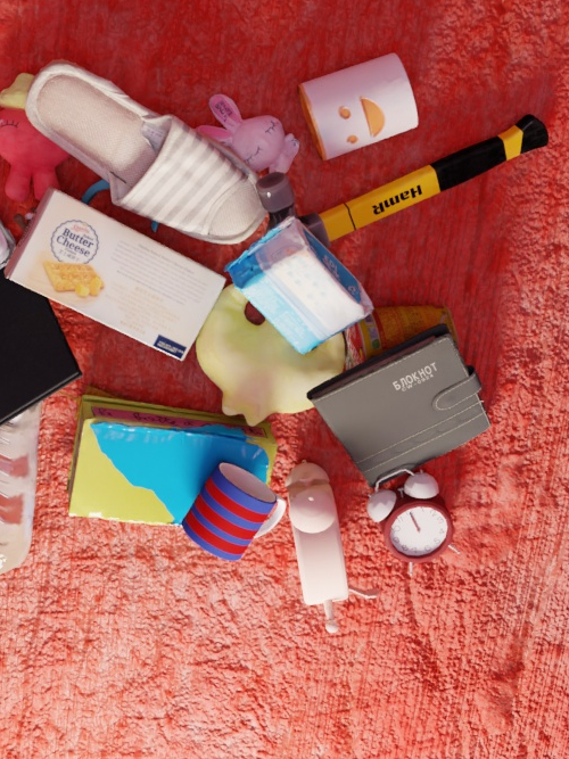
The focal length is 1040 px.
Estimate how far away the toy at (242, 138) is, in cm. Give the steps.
Opposite edges: (208, 103), (297, 153)
Physical size ~ 10.8 cm
Apparent size = sqrt((297 - 208)**2 + (153 - 103)**2) = 102 px
Distance = focal length * physical size / apparent size = 1040 * 10.8 / 102 = 110.1 cm
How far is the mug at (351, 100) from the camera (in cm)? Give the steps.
Opposite edges: (309, 123), (411, 86)
Physical size ~ 11.2 cm
Apparent size = sqrt((411 - 309)**2 + (123 - 86)**2) = 109 px
Distance = focal length * physical size / apparent size = 1040 * 11.2 / 109 = 106.9 cm
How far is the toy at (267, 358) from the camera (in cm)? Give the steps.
Opposite edges: (209, 313), (343, 371)
Physical size ~ 16.2 cm
Apparent size = sqrt((343 - 209)**2 + (371 - 313)**2) = 146 px
Distance = focal length * physical size / apparent size = 1040 * 16.2 / 146 = 115.4 cm
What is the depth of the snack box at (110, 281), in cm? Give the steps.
Opposite edges: (26, 231), (204, 323)
Physical size ~ 21.1 cm
Apparent size = sqrt((204 - 26)**2 + (323 - 231)**2) = 200 px
Distance = focal length * physical size / apparent size = 1040 * 21.1 / 200 = 109.7 cm
